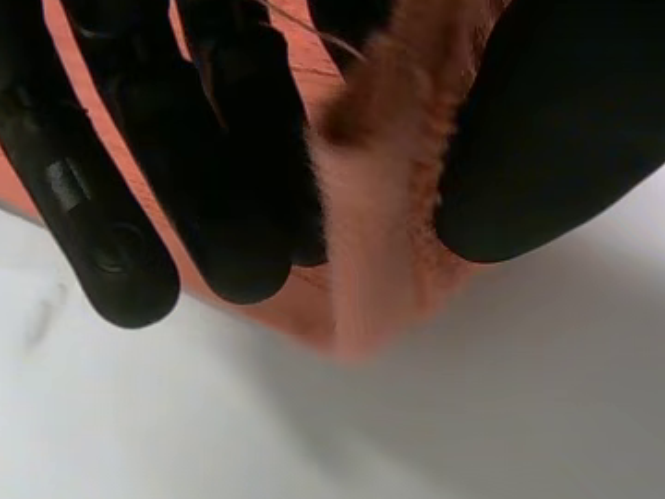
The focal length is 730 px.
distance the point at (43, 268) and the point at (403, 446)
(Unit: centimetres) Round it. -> 15
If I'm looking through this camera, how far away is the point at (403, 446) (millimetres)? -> 208
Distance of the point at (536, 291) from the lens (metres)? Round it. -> 0.21
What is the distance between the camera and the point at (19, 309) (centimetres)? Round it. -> 27
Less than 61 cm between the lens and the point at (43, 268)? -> yes
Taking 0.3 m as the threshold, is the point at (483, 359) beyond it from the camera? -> no
